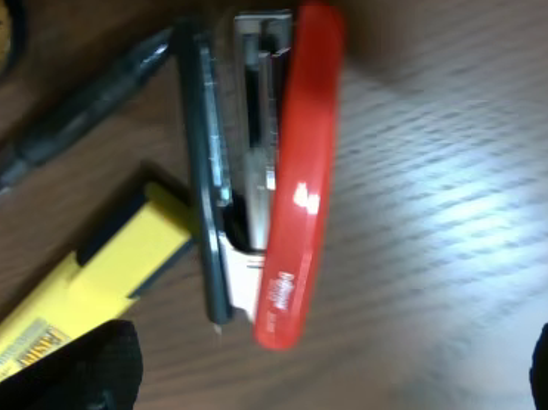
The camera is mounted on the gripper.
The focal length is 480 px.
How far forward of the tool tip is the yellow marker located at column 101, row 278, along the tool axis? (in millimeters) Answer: About 45 mm.
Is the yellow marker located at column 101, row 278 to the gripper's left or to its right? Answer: Left.
